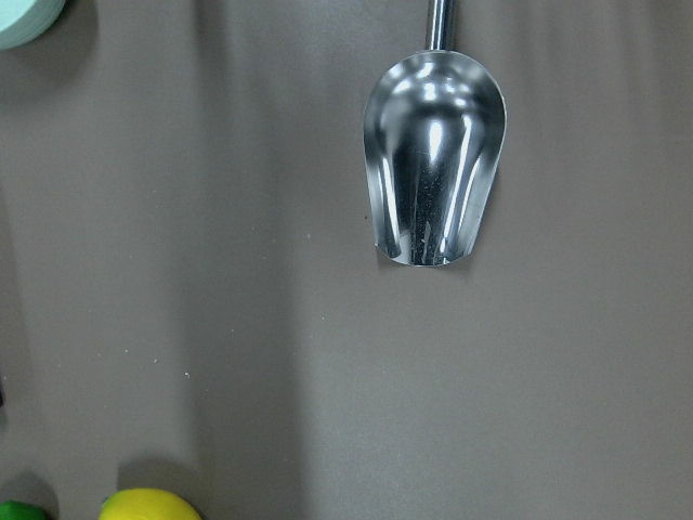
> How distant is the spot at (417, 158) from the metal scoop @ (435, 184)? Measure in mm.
I get 22 mm.
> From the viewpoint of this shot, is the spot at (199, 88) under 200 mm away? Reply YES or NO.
NO.
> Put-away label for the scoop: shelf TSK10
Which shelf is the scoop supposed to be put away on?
Shelf TSK10
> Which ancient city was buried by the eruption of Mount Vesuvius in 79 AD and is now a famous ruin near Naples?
Pompeii was buried by that eruption.
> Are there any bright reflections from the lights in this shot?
Yes, on the scoop
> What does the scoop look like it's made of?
Shiny metal
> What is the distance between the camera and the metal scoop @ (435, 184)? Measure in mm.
Maybe 346 mm.
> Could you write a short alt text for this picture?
A shiny metal scoop lies on a grey-brown surface, with parts of yellow, green and pale mint objects at the edges.
